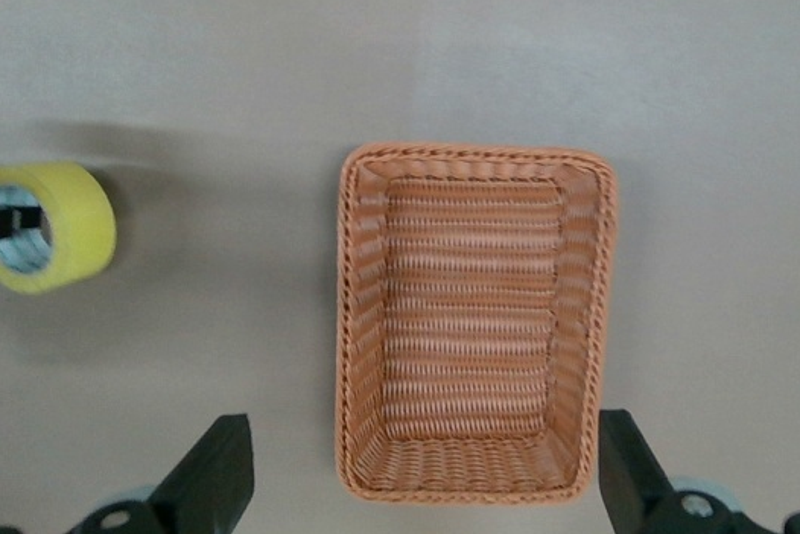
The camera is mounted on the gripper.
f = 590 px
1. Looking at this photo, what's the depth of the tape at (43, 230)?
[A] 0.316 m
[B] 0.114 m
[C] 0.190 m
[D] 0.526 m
[D] 0.526 m
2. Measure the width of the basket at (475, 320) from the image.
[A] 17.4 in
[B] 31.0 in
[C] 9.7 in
[C] 9.7 in
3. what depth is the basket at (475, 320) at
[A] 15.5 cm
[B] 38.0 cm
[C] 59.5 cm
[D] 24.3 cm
[C] 59.5 cm
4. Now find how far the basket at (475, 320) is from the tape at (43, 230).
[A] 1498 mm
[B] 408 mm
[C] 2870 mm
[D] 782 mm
[B] 408 mm
